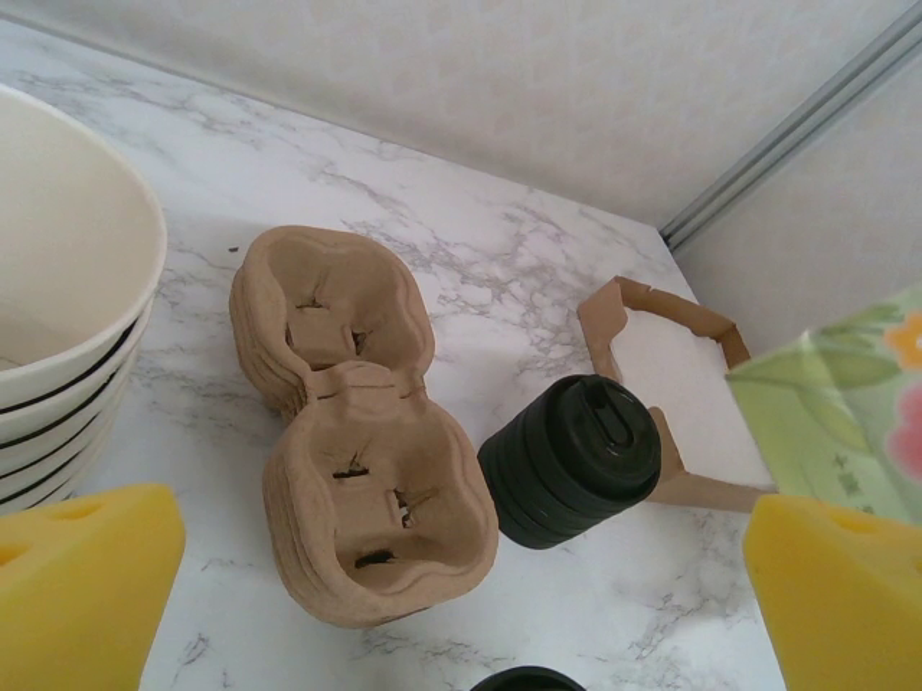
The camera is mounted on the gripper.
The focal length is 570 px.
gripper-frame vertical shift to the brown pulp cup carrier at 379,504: 153 mm down
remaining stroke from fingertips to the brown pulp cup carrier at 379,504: 153 mm
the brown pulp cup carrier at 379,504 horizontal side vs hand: left
